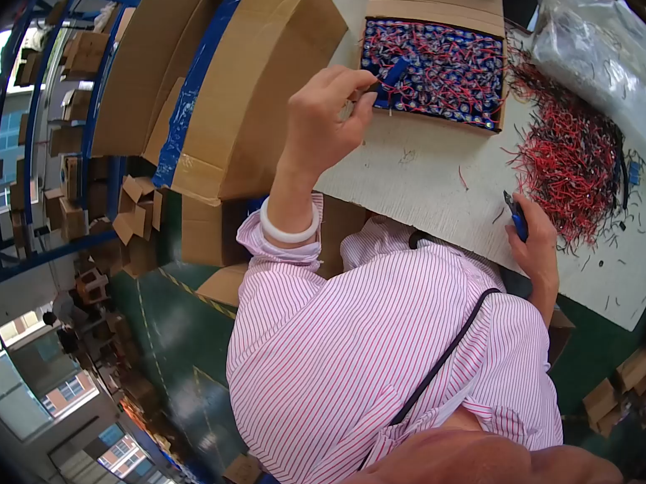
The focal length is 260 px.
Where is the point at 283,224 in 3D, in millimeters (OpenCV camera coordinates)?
(-45, -20, 291)

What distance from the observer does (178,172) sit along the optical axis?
12.12 inches

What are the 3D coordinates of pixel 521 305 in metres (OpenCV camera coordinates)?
(0.224, 0.074, 0.223)

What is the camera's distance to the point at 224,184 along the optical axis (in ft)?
1.048

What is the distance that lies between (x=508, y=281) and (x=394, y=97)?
1.359 feet

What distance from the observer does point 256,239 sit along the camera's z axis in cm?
33.6

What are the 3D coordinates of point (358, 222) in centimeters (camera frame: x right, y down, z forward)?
(9.2, -5.1, 66.8)

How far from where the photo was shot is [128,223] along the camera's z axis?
1714mm

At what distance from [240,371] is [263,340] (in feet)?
0.115

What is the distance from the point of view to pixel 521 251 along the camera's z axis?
274 mm

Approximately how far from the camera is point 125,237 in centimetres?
176.8

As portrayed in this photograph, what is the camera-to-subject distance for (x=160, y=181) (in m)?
0.314

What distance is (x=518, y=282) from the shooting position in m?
0.420

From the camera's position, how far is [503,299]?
22.9cm
